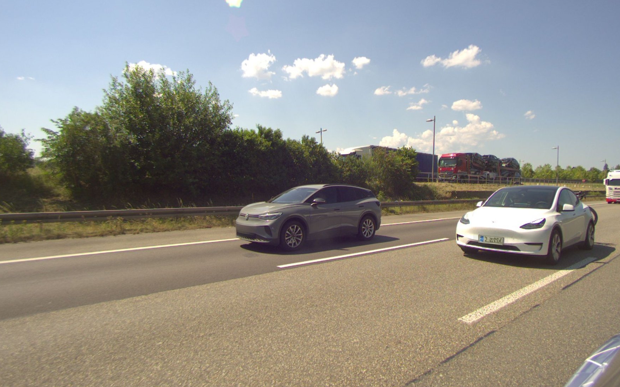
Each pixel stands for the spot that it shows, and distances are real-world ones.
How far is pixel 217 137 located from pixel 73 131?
570 centimetres

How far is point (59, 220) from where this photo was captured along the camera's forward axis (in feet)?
35.1

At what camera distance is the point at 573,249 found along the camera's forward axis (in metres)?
8.71

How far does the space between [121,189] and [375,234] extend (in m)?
11.6

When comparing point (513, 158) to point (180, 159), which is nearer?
point (180, 159)

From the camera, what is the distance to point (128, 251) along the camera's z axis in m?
8.34

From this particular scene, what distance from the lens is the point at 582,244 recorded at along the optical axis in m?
9.00

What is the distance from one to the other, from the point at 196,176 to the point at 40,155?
576 cm

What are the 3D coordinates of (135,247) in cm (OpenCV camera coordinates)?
(-447, 133, 908)

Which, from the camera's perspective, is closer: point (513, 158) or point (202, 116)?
point (202, 116)

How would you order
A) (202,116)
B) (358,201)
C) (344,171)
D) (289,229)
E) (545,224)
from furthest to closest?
(344,171) → (202,116) → (358,201) → (289,229) → (545,224)

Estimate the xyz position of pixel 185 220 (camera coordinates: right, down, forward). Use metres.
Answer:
(-5.40, 1.13, 15.37)

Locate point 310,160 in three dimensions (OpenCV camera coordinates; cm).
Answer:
(6, -195, 2137)

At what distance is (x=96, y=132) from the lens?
46.5 feet

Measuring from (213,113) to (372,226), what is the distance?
11.1 meters

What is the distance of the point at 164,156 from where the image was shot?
16216 mm

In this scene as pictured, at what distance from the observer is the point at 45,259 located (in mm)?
7368

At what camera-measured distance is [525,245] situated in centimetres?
695

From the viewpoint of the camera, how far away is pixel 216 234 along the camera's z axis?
11.4 metres

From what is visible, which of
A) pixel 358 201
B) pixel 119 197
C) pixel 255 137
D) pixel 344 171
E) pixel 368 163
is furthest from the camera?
pixel 368 163

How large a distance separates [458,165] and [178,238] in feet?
125

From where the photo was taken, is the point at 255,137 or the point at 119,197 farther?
the point at 255,137

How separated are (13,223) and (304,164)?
46.2 ft
